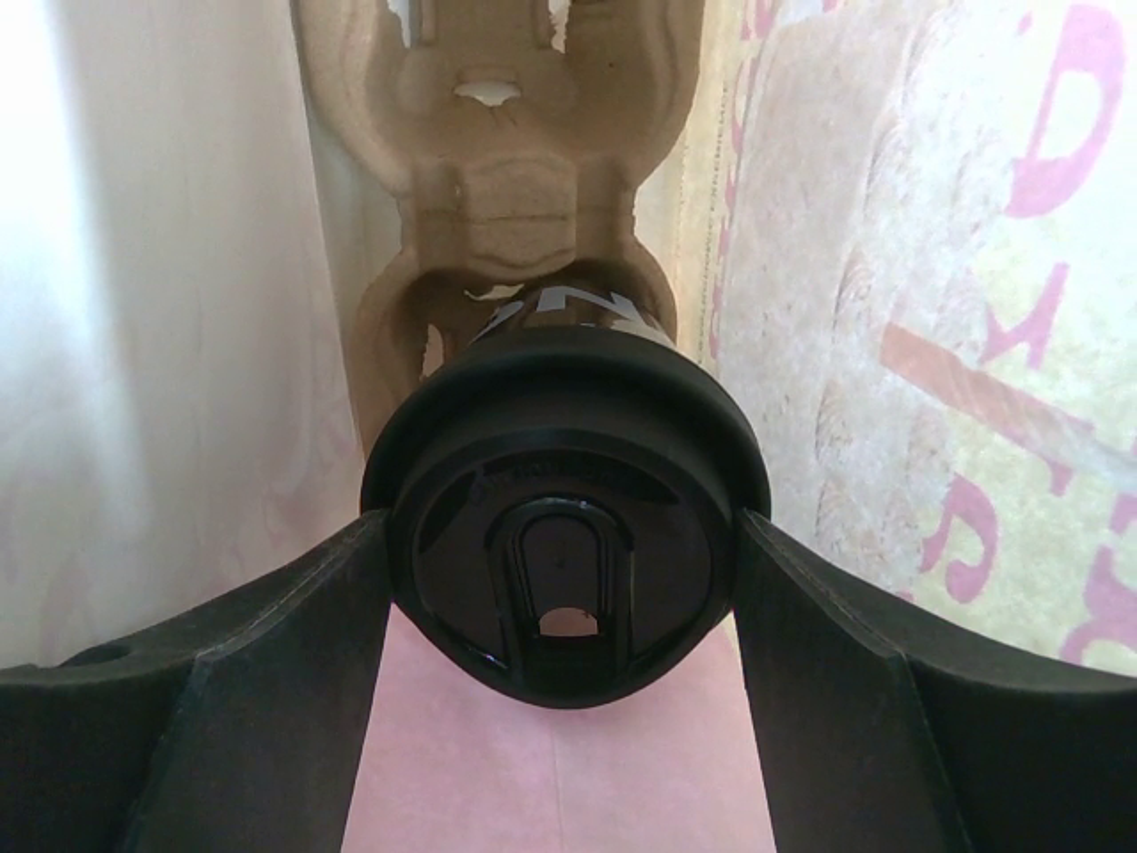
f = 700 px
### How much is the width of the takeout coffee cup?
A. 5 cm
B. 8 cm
B

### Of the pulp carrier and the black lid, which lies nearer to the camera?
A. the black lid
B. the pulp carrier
A

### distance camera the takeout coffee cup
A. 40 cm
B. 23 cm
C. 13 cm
C

